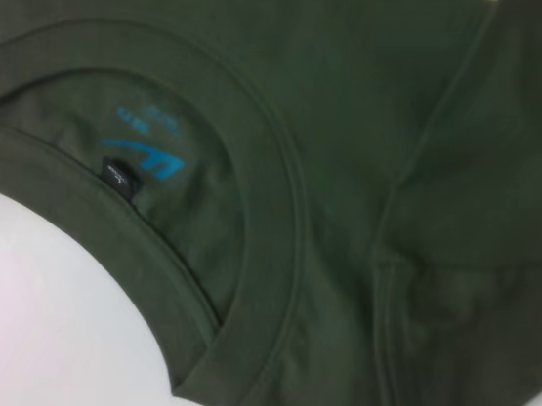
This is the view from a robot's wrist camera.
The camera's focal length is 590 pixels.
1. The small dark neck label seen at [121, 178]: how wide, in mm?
11 mm
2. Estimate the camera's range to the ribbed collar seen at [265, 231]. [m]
0.229 m
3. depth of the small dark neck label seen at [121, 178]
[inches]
9.4 in
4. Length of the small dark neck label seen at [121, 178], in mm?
20 mm
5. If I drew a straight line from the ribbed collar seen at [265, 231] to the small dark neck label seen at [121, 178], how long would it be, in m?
0.063 m
